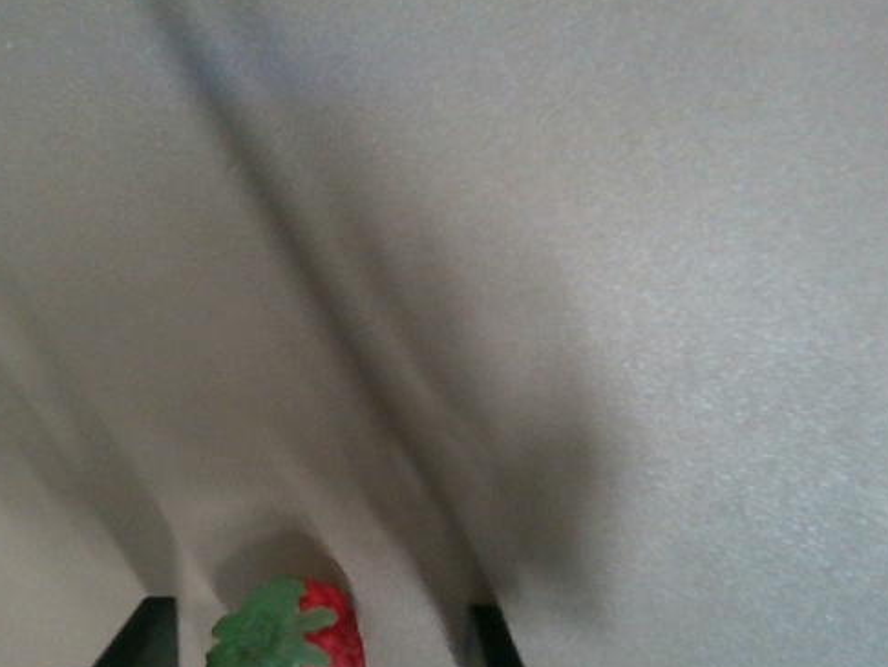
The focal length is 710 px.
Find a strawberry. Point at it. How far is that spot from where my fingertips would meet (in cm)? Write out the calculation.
Where the fingertips would meet: at (319, 659), depth ≈ 16.4 cm
Strawberry: at (287, 658), depth ≈ 13.2 cm
Forward = object depth − fingertip depth = 13.2 − 16.4 = -3.2 cm
Right of the fingertips ≈ -0.4 cm
Down from the fingertips ≈ -1.2 cm
Distance = √(forward² + right² + down²) = √((-3.2)² + (-0.4)² + (-1.2)²) = 3.4 cm
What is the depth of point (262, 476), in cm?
14.6
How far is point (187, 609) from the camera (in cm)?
16.2
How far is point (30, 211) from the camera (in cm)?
13.8
